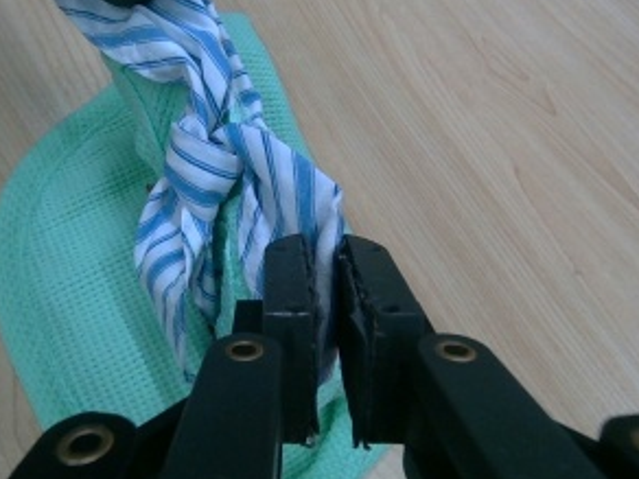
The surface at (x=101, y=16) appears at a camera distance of 0.129 m.
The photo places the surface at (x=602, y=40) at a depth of 0.313 m.
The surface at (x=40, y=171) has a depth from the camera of 0.177 m.
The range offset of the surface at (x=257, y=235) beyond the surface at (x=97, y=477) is 0.048 m.
